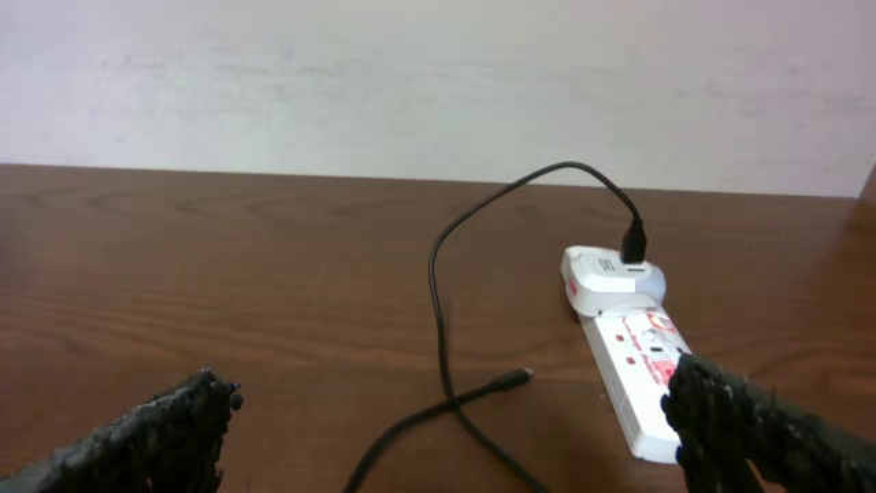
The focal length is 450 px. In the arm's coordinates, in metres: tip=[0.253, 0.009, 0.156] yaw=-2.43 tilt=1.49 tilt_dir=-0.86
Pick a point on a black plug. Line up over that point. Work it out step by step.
Black plug: pixel (634, 244)
Spot straight below the gripper: below the image
Offset right in the image ≈ 0.153 m
Offset up in the image ≈ 0.228 m
Image right, in the arm's axes = (cos(yaw), sin(yaw)) = (cos(-2.43), sin(-2.43)) = (-0.757, -0.653)
Image up, in the arm's axes = (-sin(yaw), cos(yaw)) = (0.653, -0.757)
Move = offset right * image right + offset up * image up = 0.153 * (-0.757, -0.653) + 0.228 * (0.653, -0.757) = (0.033, -0.273) m
New position = tip + move = (0.253, 0.009) + (0.033, -0.273) = (0.286, -0.264) m
Distance to move = sqrt(0.033^2 + (-0.273)^2) = 0.275 m
Lined up already (within 0.02 m)? 0.275 >= 0.02, so no
